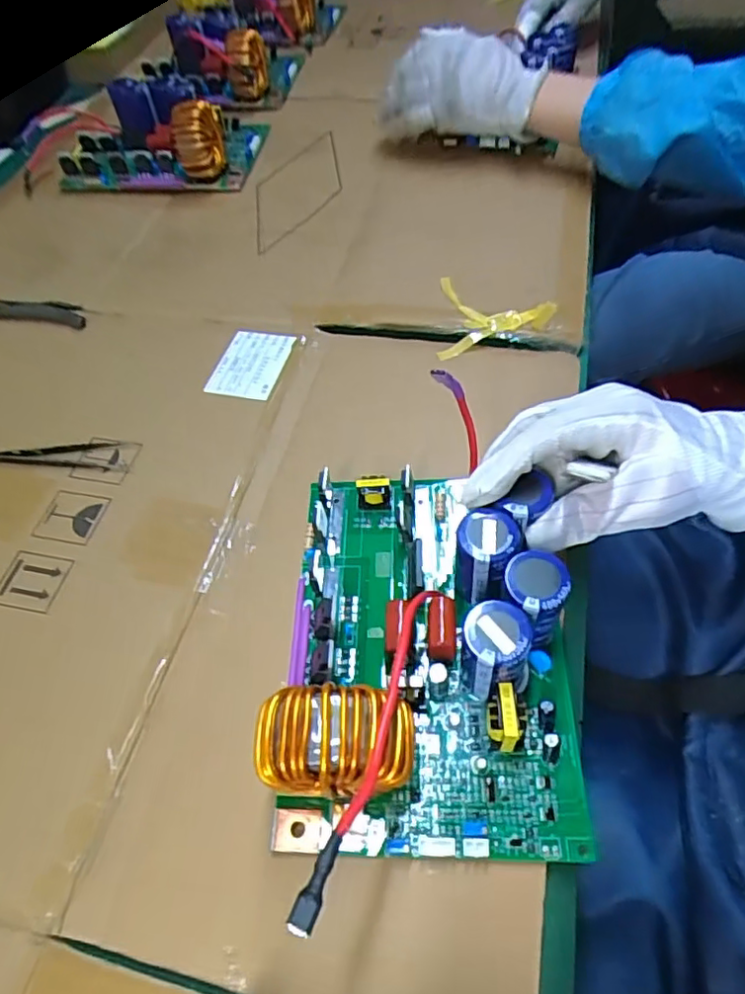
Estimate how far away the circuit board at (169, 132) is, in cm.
63.7
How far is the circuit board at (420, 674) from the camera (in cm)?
28.0
